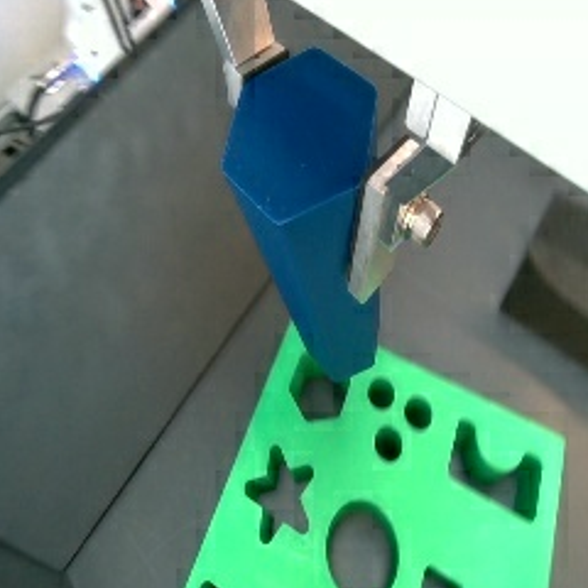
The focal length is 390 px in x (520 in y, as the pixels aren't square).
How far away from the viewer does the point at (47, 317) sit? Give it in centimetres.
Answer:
32.5 cm
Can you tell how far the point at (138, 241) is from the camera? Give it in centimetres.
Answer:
35.9 cm
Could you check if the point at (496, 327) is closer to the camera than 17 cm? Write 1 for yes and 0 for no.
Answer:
0
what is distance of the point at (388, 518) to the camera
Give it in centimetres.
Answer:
28.5 cm
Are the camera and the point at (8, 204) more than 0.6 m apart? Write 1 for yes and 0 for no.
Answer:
0
